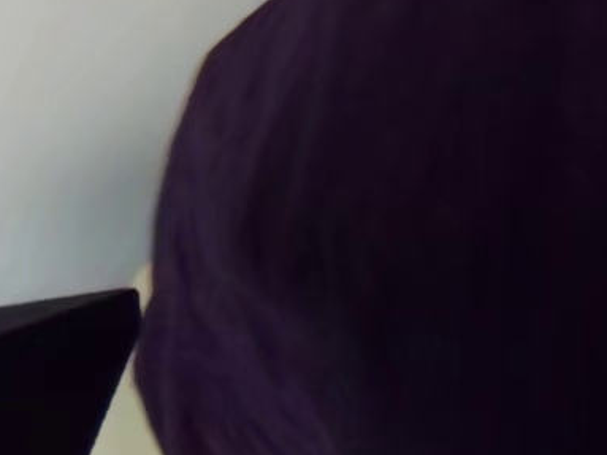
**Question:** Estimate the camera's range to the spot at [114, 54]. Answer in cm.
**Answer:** 41.8 cm

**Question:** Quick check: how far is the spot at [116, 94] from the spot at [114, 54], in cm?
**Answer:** 4.8 cm

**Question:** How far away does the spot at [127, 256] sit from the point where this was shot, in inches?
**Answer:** 28.6 in

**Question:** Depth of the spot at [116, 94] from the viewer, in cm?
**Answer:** 45.9 cm

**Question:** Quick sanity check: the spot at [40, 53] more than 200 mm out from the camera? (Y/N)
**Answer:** Y

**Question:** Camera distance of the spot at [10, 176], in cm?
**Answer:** 51.1 cm

